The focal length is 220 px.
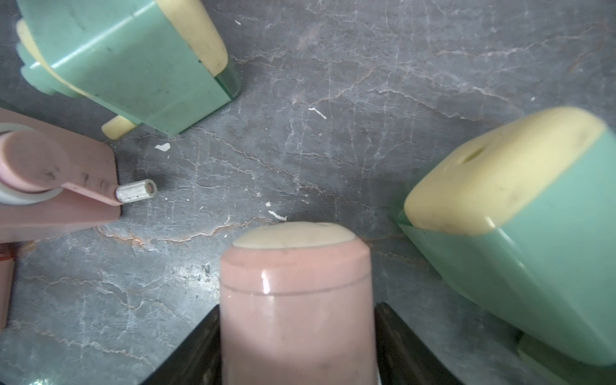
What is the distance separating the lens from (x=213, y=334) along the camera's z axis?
76mm

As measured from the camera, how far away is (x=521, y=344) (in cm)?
12.6

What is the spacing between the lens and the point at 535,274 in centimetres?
6.5

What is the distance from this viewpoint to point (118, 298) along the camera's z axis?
0.501 ft

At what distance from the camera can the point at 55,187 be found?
0.112 meters

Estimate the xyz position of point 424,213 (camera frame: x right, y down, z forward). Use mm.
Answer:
(54, 9, 94)

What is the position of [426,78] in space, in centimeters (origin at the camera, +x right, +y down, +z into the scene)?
(8.8, -7.4, 15.0)

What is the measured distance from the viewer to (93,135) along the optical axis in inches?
6.54

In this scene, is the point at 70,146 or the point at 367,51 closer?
the point at 70,146

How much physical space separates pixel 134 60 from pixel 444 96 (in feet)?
0.593

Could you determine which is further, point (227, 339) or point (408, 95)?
point (408, 95)

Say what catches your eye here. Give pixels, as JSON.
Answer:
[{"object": "pink sharpener", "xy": [295, 283]}]

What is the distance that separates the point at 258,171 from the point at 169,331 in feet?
0.392

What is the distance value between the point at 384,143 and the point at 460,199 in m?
0.083

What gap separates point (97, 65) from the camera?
0.089 metres

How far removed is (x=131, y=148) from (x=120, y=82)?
3.12 inches

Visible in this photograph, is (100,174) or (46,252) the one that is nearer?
(100,174)

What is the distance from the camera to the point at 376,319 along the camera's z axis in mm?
89
